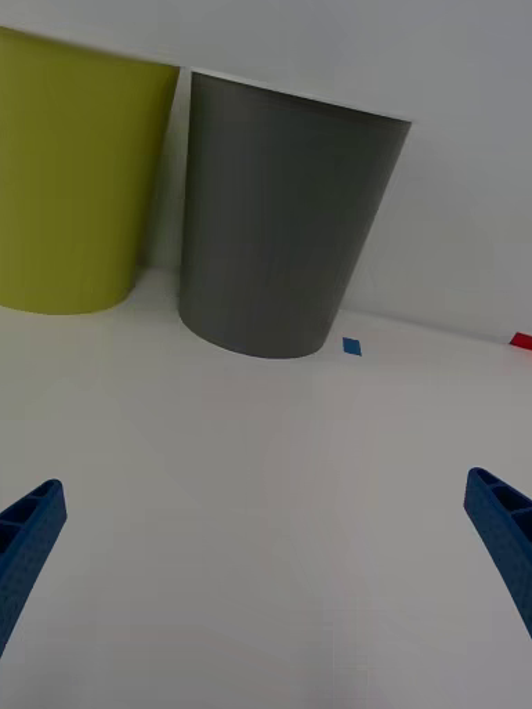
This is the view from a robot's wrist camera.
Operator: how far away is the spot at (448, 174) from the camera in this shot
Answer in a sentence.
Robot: Relative to the camera, the spot at (448, 174) sits at a depth of 58.6 cm.
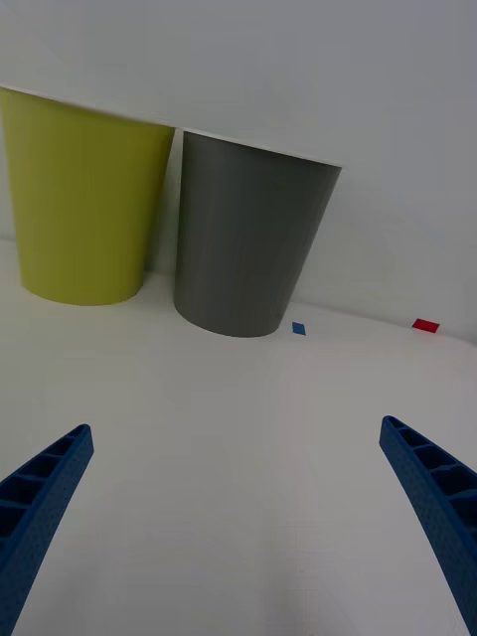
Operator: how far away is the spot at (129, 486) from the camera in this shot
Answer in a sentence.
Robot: Relative to the camera, the spot at (129, 486) sits at a depth of 27.1 cm.
